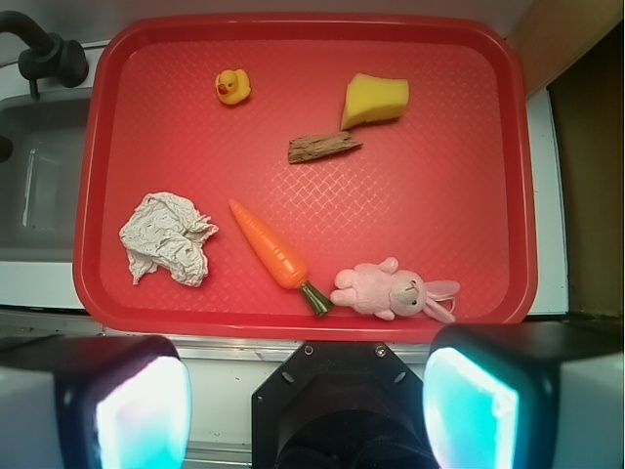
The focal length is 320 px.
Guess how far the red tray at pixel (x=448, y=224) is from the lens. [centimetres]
I'd say 29 cm.
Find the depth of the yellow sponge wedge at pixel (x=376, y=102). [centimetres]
It's about 28 cm away.
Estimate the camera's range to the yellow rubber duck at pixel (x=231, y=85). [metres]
0.29 m.
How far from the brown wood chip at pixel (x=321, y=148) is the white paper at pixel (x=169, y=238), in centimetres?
Approximately 15 cm.
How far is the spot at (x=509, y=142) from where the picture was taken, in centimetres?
The depth is 29 cm.
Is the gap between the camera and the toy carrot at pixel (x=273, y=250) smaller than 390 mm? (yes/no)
yes
